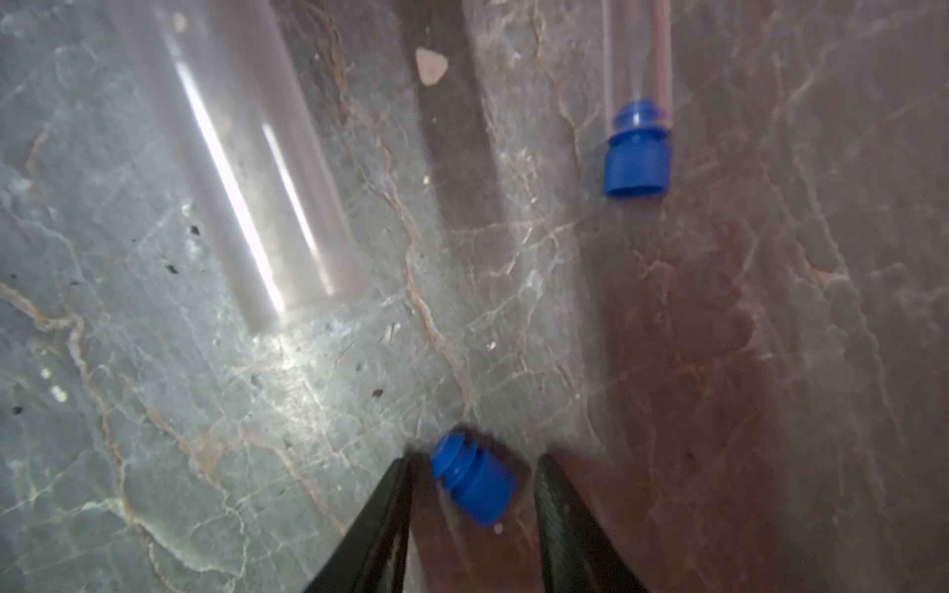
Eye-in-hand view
Is this statement false or true: the test tube near (637, 27) is not to the left of the blue stopper near (476, 476)?

true

If the gripper is at the image centre, which way, right or left, must it move in the image to get away from the test tube near (637, 27)?

left

Measuring distance in pixels from the image's bottom edge, which of the test tube near (637, 27) or the blue stopper near (476, 476) is closer?

the blue stopper

